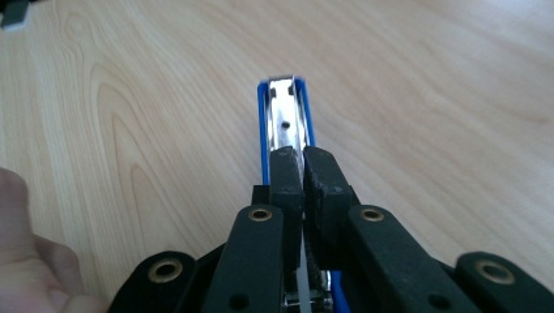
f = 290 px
Measured from the camera, the spot at pixel x=213, y=179 is 6.5 inches away.
For the spot at pixel x=130, y=31 versus the spot at pixel x=194, y=155, the deeper object is the spot at pixel x=130, y=31.
A straight line from the spot at pixel x=237, y=17 to the spot at pixel x=110, y=35 would be 4.5 inches long.
The Euclidean distance from the spot at pixel x=213, y=179 to the spot at pixel x=130, y=31 measures 7.1 inches.
